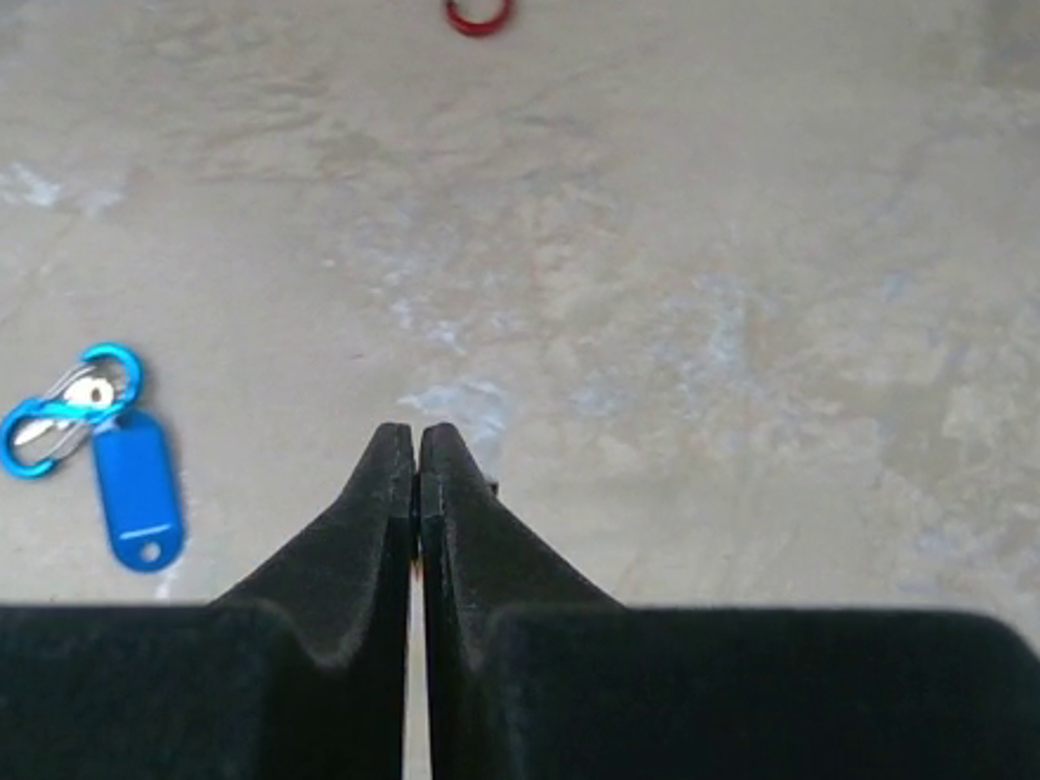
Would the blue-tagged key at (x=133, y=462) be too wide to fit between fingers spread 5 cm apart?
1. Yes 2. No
2
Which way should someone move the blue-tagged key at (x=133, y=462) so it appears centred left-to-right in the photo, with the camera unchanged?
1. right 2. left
1
